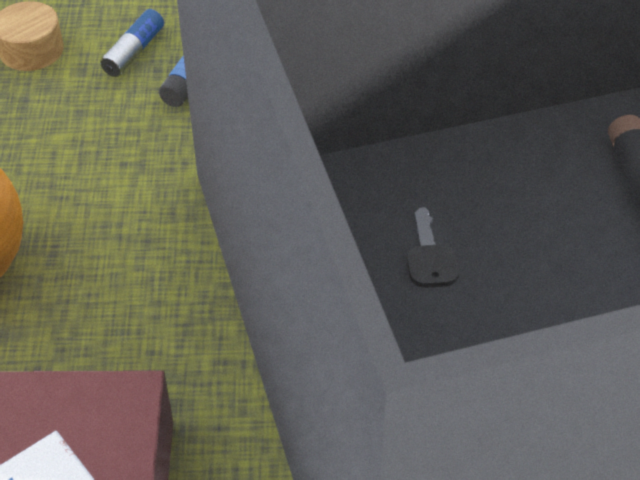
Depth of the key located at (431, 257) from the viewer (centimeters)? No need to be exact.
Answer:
61 centimeters from the camera.
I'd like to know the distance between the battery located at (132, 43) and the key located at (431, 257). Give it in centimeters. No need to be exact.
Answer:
roughly 23 centimeters
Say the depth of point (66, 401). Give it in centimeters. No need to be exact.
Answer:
Estimated at 51 centimeters.
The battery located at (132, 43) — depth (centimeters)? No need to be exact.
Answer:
Looks like 71 centimeters.
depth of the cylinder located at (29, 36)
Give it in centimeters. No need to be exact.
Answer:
Estimated at 70 centimeters.
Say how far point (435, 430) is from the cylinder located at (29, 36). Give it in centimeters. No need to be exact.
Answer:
That's roughly 46 centimeters.
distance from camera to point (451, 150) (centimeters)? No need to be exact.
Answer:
The depth is 66 centimeters.
